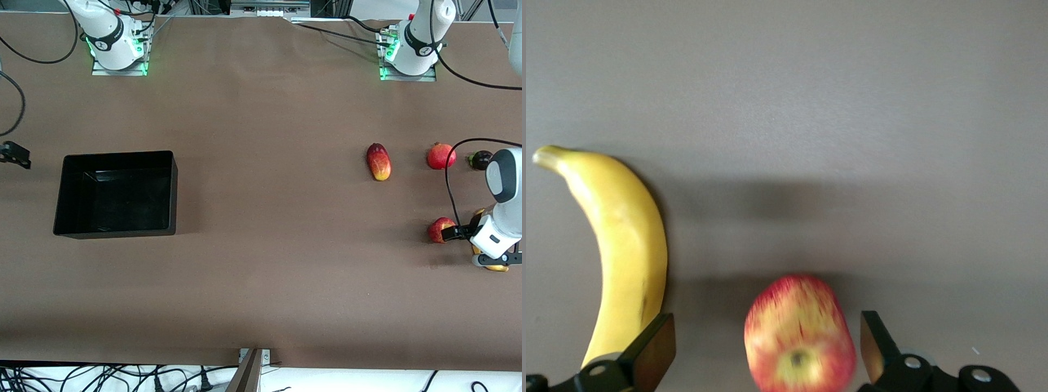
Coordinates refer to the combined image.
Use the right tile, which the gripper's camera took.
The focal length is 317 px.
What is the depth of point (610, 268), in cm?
20.2
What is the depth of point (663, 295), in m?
0.234
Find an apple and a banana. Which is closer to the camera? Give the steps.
Apple: at (799, 339), depth ≈ 18.0 cm
Banana: at (624, 253), depth ≈ 20.2 cm
Comparison: 18.0 < 20.2
Closer to the camera: apple
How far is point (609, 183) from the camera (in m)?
0.204
